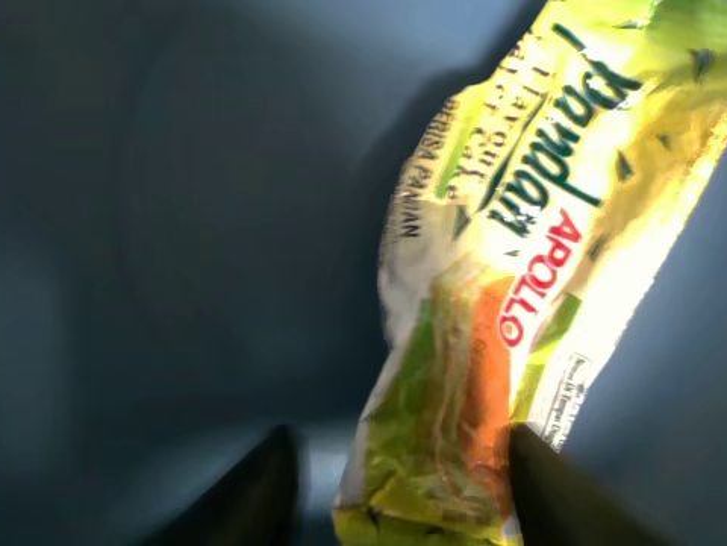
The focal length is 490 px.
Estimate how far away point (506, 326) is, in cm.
9.1
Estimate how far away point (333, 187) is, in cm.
11.2
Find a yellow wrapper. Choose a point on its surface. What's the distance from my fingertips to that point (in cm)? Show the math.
Where the fingertips would meet: at (392, 448), depth ≈ 9.5 cm
Yellow wrapper: at (561, 166), depth ≈ 9.3 cm
Forward = object depth - fingertip depth = 9.3 - 9.5 = -0.2 cm
Right of the fingertips ≈ 3.2 cm
Down from the fingertips ≈ -5.4 cm
Total distance = sqrt(forward^2 + right^2 + down^2) = sqrt((-0.2)^2 + 3.2^2 + (-5.4)^2) = 6.3 cm
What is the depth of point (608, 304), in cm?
9.8
